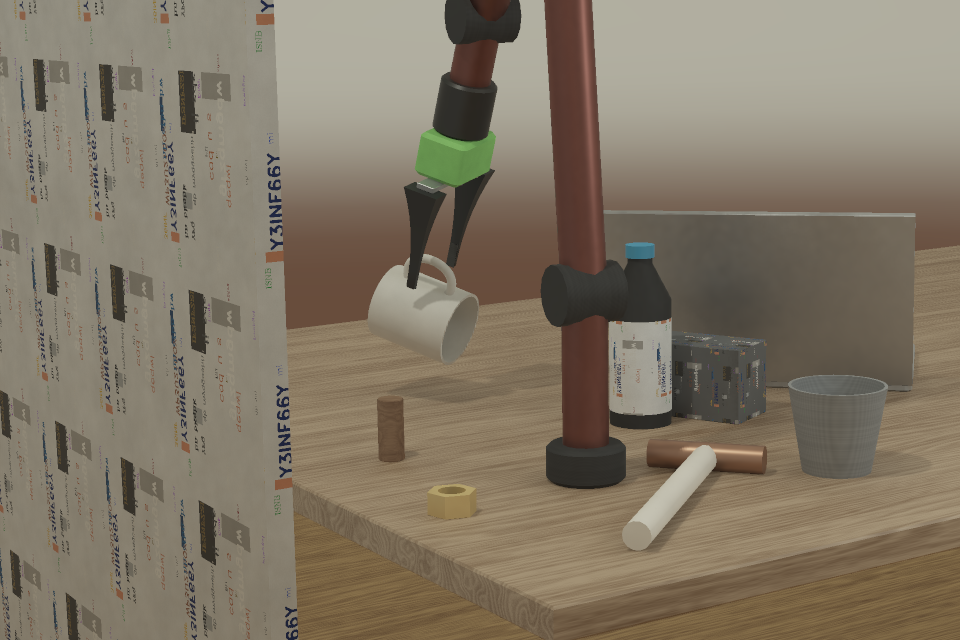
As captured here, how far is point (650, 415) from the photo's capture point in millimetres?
1944

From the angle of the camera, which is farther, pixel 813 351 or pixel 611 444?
pixel 813 351

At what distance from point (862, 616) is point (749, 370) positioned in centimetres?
228.0

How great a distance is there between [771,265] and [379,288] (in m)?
0.43

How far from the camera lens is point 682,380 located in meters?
1.98

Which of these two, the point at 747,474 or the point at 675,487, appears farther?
the point at 747,474

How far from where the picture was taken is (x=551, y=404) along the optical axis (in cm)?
206.7

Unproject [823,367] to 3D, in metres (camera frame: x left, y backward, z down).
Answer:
(-0.383, -2.102, 0.053)

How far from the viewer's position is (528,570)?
1491 mm

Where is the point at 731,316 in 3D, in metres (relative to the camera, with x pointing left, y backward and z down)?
(-0.280, -2.096, -0.004)

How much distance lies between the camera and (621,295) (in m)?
1.71

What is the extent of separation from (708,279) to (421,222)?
33.4 centimetres

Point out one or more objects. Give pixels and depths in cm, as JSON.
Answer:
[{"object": "bottle", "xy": [641, 347], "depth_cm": 193.0}, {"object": "cylinder", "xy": [390, 428], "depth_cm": 182.7}]

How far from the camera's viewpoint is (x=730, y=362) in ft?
6.40

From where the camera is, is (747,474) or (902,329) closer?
(747,474)

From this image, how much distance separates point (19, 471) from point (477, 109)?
0.60m

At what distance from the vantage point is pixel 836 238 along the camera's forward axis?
2.02 meters

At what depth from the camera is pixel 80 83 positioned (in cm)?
146.3
